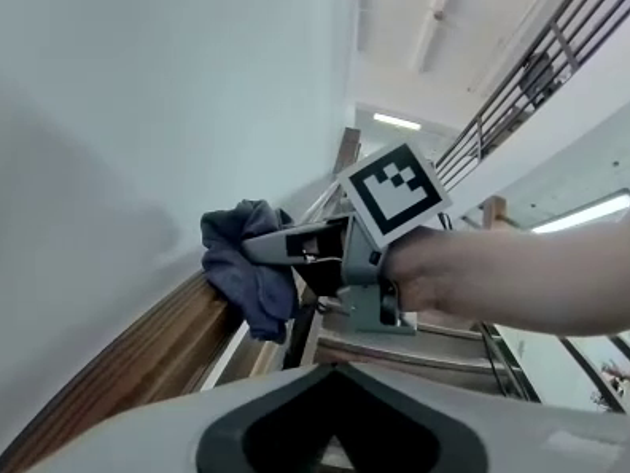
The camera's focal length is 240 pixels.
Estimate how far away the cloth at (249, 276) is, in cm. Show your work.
Physical size ≈ 13.1 cm
Opposite edges: (243, 199), (254, 338)
Apparent size = sqrt((254 - 243)^2 + (338 - 199)^2) = 139 px
Depth = focal length * physical size / apparent size = 240 * 13.1 / 139 = 22.6 cm
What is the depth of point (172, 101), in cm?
17.3
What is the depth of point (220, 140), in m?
0.274
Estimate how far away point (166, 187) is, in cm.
20.0
